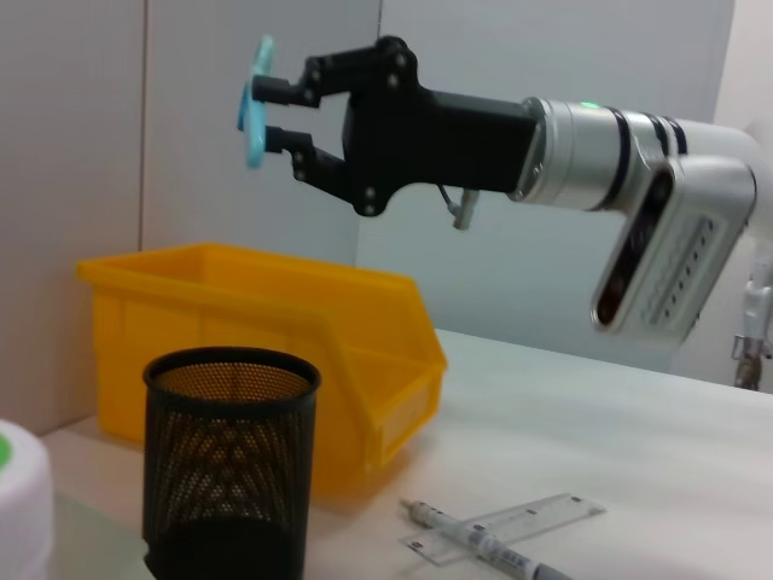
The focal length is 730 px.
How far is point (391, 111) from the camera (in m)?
0.34
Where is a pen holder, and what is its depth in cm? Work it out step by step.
Pixel: (230, 428)
Opposite edges: (146, 463), (311, 464)
Span in the image = sqrt((311 - 146)^2 + (464 - 463)^2) = 165 px
Physical span: about 7.5 cm
Distance from the camera = focal length * physical span / span in the image = 730 * 7.5 / 165 = 33.2 cm
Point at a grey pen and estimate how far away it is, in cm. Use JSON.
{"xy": [481, 543], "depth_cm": 40.0}
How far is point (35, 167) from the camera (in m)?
0.46
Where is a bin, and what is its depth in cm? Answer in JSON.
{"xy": [358, 323], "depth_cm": 54.9}
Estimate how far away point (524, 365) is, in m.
0.77
